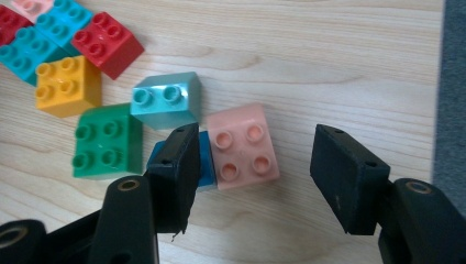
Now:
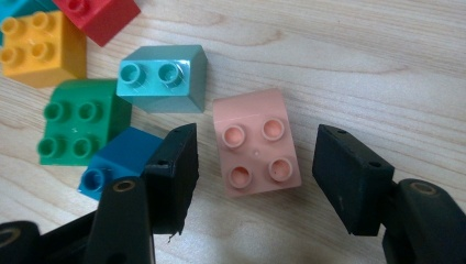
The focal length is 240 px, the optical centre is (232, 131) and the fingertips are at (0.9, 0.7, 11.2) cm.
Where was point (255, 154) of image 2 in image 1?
[241, 153]
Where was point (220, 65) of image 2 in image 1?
[211, 87]
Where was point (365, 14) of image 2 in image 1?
[324, 38]
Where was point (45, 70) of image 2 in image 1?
[70, 102]
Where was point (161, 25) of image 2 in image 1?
[161, 59]
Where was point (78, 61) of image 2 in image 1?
[95, 93]
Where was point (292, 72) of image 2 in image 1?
[271, 87]
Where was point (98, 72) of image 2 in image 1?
[112, 100]
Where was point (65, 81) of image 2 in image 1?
[87, 110]
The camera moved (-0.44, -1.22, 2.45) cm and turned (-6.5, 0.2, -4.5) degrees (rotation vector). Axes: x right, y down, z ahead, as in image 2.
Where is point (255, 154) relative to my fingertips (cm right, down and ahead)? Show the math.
Match in image 1: (241, 153)
Lens distortion: small
Without the rotation = (241, 153) rotated by (6.5, -0.2, 4.5) degrees = (239, 126)
Disparity in y = 126 - 154 = -28 px
Pixels from centre = 126 - 131 = -5 px
Depth = (focal length · move down - pixels from centre · move ahead) / disparity = (240 · (-1.22) - (-5) · 2.45) / (-28) = (-292.8 - (-12.25)) / (-28) = -280.55 / (-28) = 10.0 cm
Right of the camera = (x - centre x) · depth / focal length = (255 - 232) · 10.0 / 240 = 1.0 cm
Down from the camera = (y - centre y) · depth / focal length = (154 - 131) · 10.0 / 240 = 1.0 cm
Offset = (right, down, depth) - fingertips = (1.0, 1.0, 10.0) - (0.9, 0.7, 11.2) = (0.1, 0.3, -1.2) cm
Would the fingertips close on that exact spot? yes
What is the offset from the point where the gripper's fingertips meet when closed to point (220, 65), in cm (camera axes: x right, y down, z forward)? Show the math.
Match in image 1: (211, 87)
Lens distortion: small
Without the rotation = (211, 87) rotated by (6.5, -0.2, 4.5) degrees = (214, 57)
Disparity in y = 57 - 65 = -8 px, too small to triangulate
Estimated depth ≈ 12.8 cm
Right of the camera = (x - centre x) · depth / focal length = (220 - 232) · 12.8 / 240 = -0.6 cm
Down from the camera = (y - centre y) · depth / focal length = (65 - 131) · 12.8 / 240 = -3.5 cm
Offset = (right, down, depth) - fingertips = (-0.6, -3.5, 12.8) - (0.9, 0.7, 11.2) = (-1.5, -4.2, 1.6) cm
Would the fingertips close on that exact spot? no
